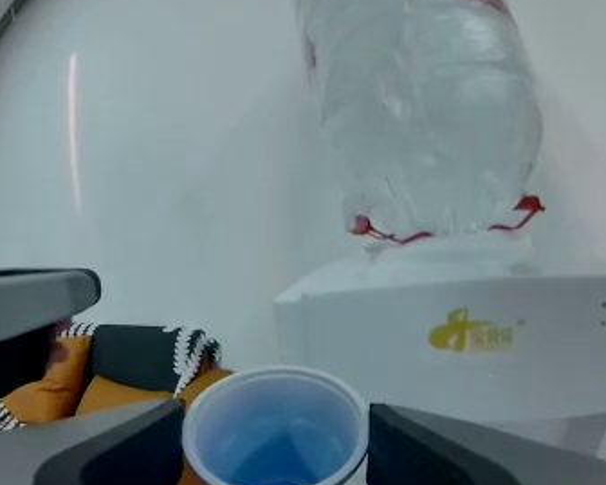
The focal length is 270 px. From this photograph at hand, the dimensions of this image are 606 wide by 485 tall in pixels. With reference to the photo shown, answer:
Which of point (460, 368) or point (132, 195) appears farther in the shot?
point (132, 195)

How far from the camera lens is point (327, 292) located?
0.640 ft

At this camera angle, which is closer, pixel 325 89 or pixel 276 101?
pixel 325 89

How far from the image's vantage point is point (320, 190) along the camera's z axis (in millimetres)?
602

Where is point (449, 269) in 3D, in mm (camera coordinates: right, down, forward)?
(107, 18, 189)

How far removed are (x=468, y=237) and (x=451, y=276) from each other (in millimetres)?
98

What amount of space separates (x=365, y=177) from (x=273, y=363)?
568mm

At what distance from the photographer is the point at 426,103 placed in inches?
8.15

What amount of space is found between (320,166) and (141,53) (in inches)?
28.18

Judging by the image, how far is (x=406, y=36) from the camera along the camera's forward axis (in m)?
0.20

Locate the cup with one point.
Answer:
(276, 462)

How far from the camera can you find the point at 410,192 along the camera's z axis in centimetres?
24.5

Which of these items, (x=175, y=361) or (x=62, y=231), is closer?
(x=175, y=361)

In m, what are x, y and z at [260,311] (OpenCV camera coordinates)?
(-0.105, 0.172, 0.661)

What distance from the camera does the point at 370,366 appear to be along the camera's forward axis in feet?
0.60

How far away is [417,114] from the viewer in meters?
0.21

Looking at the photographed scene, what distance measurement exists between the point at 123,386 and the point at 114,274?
37.4 centimetres

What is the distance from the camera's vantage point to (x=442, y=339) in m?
0.17
